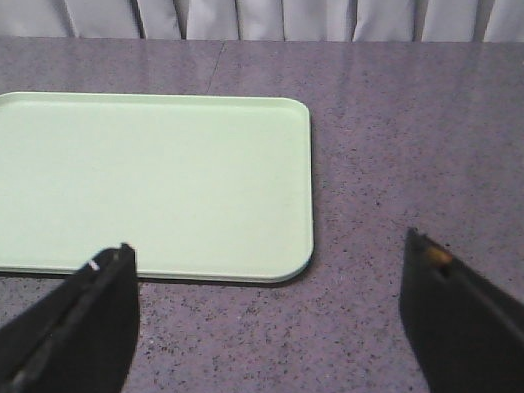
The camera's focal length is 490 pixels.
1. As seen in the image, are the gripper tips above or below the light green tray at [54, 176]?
The gripper tips appear below the light green tray at [54, 176] in the image.
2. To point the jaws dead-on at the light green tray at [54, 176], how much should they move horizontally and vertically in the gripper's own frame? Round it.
Aligning the claw with the light green tray at [54, 176] in gripper coordinates takes 8in to the left and 5in down.
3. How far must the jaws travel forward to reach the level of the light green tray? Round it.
Around 13in to go.
